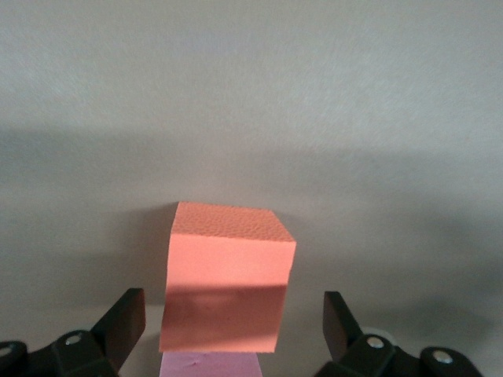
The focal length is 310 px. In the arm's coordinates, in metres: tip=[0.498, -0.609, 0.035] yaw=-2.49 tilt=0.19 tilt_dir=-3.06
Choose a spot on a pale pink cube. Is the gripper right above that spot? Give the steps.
Pale pink cube: at (210, 364)
Going straight down, the gripper lands at: (234, 306)
Error right in the picture ≈ -0.015 m
Error up in the picture ≈ -0.045 m
Picture right, in the arm's axes = (cos(yaw), sin(yaw)) = (cos(-2.49), sin(-2.49)) = (-0.795, -0.606)
Picture up, in the arm's axes = (-sin(yaw), cos(yaw)) = (0.606, -0.795)
Move = error right · picture right + error up · picture up = -0.015 · (-0.795, -0.606) + (-0.045) · (0.606, -0.795) = (-0.015, 0.045) m
Target = tip + move = (0.498, -0.609) + (-0.015, 0.045) = (0.483, -0.564) m
Distance to move = √((-0.015)² + 0.045²) = 0.047 m
Lined up (within 0.02 m)? 0.047 ≥ 0.02, so no
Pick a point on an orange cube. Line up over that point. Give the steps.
Orange cube: at (227, 274)
Going straight down, the gripper lands at: (234, 306)
Error right in the picture ≈ -0.004 m
Error up in the picture ≈ 0.029 m
Picture right, in the arm's axes = (cos(yaw), sin(yaw)) = (cos(-2.49), sin(-2.49)) = (-0.795, -0.606)
Picture up, in the arm's axes = (-sin(yaw), cos(yaw)) = (0.606, -0.795)
Move = error right · picture right + error up · picture up = -0.004 · (-0.795, -0.606) + 0.029 · (0.606, -0.795) = (0.021, -0.021) m
Target = tip + move = (0.498, -0.609) + (0.021, -0.021) = (0.519, -0.630) m
Distance to move = √(0.021² + (-0.021)²) = 0.030 m
Lined up before moving (within 0.02 m)? 0.030 ≥ 0.02, so no
